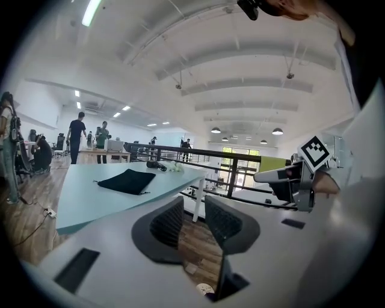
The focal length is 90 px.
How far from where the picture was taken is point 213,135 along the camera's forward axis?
254.69 inches

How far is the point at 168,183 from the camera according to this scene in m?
0.57

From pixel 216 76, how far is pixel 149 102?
2580 mm

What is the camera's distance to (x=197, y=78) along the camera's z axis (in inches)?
110.36

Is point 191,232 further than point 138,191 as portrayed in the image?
Yes

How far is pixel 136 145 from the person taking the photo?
221.2 cm

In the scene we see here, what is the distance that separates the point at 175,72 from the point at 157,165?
314.3 cm

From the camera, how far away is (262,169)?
2.931 ft

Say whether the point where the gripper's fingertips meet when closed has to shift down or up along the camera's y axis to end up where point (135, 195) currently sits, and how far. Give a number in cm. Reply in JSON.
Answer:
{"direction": "down", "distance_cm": 13.6}

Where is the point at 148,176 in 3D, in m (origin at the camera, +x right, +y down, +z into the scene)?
(-0.321, 0.166, 0.605)

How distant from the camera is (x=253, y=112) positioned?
424.3cm

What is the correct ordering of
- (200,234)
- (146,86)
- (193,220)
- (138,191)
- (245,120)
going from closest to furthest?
(138,191) → (200,234) → (193,220) → (146,86) → (245,120)

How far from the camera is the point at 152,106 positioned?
287.3 centimetres

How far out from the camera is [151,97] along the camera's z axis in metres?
2.75

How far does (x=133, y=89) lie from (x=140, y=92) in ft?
0.78

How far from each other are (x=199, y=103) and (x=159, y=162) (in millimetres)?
4549

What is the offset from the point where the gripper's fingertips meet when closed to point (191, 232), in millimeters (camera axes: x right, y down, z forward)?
(-32, 907, 787)

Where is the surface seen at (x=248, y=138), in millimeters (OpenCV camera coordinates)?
(3996, -1084, 5950)

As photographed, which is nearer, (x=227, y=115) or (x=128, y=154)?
(x=128, y=154)

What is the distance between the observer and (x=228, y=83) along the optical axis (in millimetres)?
2846

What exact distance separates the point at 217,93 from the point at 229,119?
6.666ft

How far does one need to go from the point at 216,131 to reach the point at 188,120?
1654 millimetres

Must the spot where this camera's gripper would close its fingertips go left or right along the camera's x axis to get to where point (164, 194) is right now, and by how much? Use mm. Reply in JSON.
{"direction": "left", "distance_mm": 153}

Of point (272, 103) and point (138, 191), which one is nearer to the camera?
point (138, 191)

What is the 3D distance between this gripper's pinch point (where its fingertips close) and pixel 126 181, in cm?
53.1

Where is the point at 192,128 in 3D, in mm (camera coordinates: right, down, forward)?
(-45, -1505, 5299)

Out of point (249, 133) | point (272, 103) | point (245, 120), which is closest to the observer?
point (272, 103)
